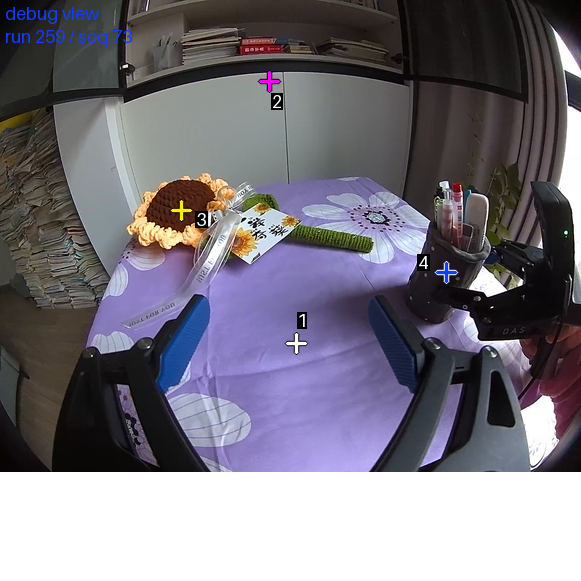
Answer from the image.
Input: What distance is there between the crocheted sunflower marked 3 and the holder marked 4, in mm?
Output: Straight line: 358 millimetres.
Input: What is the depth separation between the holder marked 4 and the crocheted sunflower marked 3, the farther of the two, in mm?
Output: About 157 millimetres further away.
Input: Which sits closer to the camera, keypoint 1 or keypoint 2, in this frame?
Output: Keypoint 1 is the nearer one.
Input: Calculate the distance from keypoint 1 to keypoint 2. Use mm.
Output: Somewhere around 669 millimetres.
